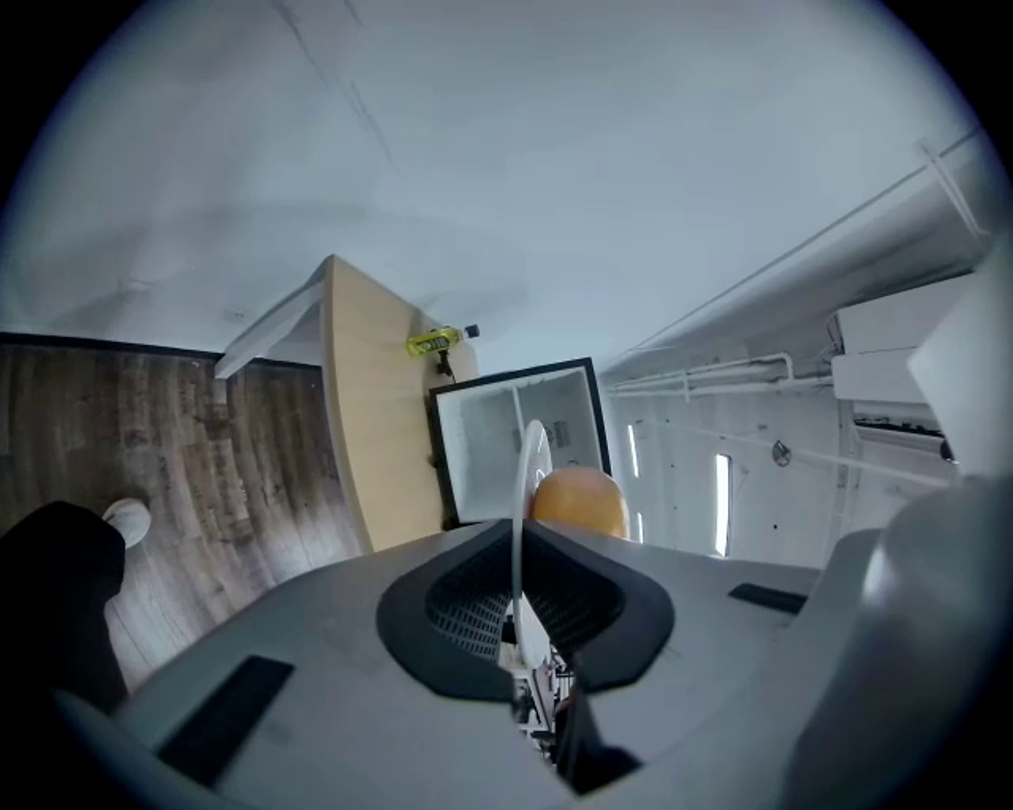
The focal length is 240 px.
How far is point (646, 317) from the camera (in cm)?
118.1
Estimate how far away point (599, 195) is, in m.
0.343
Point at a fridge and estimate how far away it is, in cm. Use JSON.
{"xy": [474, 443], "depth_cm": 79.3}
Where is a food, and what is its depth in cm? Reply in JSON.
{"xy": [578, 500], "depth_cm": 11.2}
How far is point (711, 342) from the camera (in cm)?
215.7
